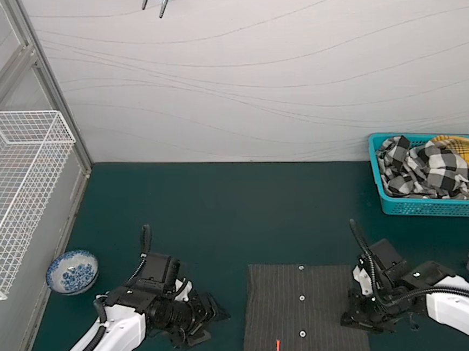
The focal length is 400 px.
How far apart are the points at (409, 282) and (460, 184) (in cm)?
56.3
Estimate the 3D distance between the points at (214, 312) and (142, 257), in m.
0.171
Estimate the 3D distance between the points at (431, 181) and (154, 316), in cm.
77.6
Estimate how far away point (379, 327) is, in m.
0.754
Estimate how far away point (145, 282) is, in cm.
68.4
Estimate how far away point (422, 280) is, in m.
0.619
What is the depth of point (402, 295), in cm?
61.6
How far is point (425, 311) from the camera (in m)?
0.604
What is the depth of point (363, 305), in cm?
75.3
